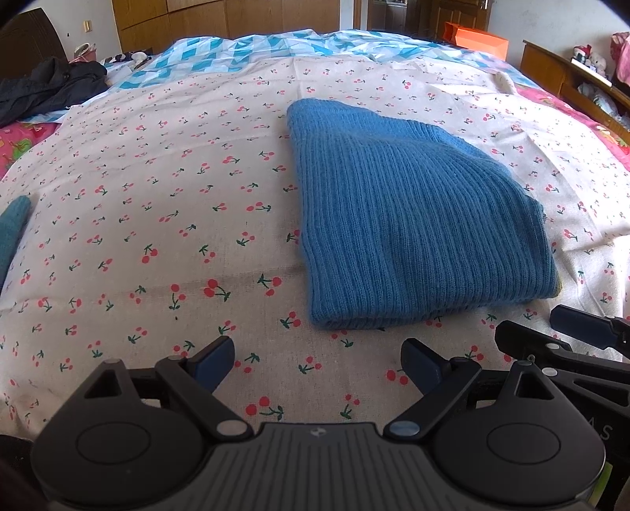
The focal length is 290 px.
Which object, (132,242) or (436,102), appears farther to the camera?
(436,102)

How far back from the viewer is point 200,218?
21.9 centimetres

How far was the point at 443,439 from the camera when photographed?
0.052 m

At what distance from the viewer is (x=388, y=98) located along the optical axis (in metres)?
0.374

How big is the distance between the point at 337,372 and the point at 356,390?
0.048 feet

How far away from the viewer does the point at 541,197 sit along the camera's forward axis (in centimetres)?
23.8

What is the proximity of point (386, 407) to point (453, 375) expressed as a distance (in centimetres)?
7.3

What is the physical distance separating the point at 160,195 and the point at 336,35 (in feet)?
3.029

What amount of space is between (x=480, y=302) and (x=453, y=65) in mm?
692

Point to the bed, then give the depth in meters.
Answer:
[117, 165], 0.284 meters

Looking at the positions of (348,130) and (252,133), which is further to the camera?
(252,133)

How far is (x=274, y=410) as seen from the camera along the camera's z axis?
141 mm

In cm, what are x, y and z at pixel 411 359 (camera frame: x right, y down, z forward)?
(4.3, 4.0, 12.6)

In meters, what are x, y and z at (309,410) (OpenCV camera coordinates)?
(-0.004, 0.072, 0.142)

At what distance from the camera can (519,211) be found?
156mm

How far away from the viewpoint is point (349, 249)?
6.21 inches

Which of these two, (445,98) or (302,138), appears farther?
(445,98)

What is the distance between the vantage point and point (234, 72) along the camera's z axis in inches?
19.96
